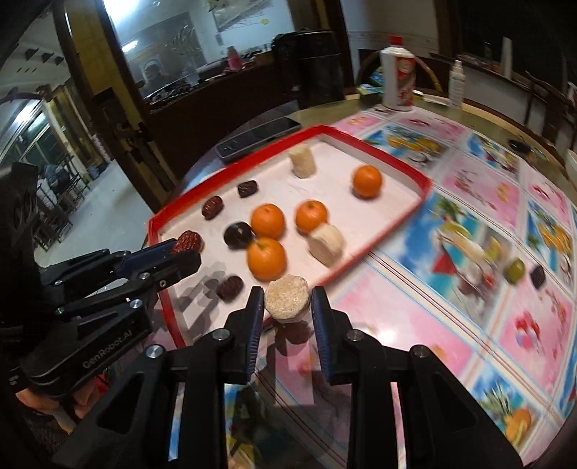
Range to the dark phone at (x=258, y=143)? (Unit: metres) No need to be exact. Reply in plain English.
In this image, the depth of the dark phone at (x=258, y=143) is roughly 0.37 metres.
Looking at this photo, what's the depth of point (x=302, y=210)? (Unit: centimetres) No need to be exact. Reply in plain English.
The range from the camera to point (x=302, y=210) is 21 centimetres.
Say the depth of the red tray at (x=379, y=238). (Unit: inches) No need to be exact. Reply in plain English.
The range from the camera to the red tray at (x=379, y=238) is 7 inches.
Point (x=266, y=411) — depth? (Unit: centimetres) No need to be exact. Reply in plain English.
The camera sees point (x=266, y=411) at a depth of 13 centimetres.
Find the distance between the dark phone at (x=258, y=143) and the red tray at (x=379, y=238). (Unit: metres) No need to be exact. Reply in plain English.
The Euclidean distance from the dark phone at (x=258, y=143) to the red tray at (x=379, y=238) measures 0.28 metres.
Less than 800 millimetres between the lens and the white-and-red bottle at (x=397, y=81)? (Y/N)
Y
